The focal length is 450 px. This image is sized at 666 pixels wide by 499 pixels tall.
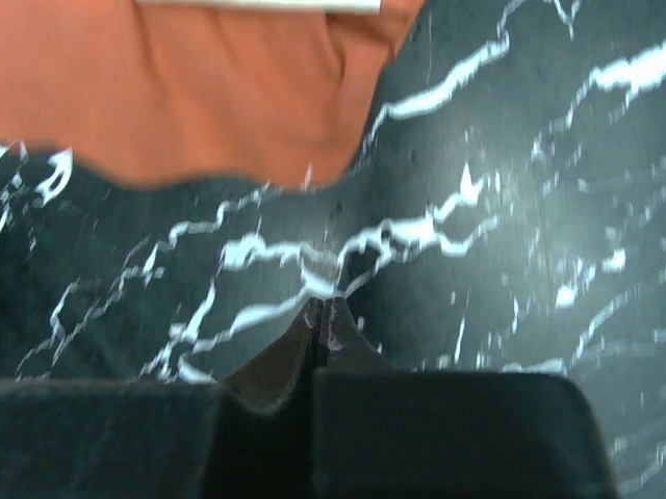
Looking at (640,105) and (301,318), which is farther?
(640,105)

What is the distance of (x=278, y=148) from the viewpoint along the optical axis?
16.5 cm

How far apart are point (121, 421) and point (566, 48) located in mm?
178

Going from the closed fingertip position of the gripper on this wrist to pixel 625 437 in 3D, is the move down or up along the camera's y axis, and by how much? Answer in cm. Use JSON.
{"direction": "down", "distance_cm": 5.9}

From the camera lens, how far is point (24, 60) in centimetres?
16.2

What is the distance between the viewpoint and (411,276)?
181 mm

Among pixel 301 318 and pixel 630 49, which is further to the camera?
pixel 630 49

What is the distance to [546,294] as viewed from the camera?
0.17 meters

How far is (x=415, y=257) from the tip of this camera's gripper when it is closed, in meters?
0.05

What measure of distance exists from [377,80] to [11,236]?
0.18m

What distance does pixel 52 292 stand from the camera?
0.21 meters

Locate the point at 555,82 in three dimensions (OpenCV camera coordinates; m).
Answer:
(0.079, -0.060, 0.158)

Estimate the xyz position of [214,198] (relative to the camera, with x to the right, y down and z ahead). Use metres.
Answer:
(-0.049, -0.021, 0.189)

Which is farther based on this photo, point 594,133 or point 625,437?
point 625,437

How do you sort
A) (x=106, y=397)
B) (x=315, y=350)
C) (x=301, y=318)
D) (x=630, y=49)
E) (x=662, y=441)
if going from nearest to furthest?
(x=106, y=397)
(x=315, y=350)
(x=301, y=318)
(x=630, y=49)
(x=662, y=441)

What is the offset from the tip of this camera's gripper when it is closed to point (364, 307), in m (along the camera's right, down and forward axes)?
(0.016, 0.005, 0.038)

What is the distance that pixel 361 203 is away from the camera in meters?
0.18

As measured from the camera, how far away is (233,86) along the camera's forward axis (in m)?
0.16

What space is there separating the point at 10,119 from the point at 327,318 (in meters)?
0.15

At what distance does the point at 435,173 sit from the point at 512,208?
3.2 cm

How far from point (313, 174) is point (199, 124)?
0.153ft

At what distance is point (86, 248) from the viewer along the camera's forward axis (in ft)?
0.67

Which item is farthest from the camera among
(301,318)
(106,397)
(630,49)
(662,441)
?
(662,441)

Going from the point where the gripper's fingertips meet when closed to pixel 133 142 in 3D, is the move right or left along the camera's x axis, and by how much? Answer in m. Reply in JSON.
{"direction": "left", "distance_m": 0.071}

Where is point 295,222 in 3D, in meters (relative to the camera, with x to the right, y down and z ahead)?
(-0.015, -0.011, 0.185)

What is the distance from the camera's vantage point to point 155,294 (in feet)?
0.67

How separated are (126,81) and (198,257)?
73 mm
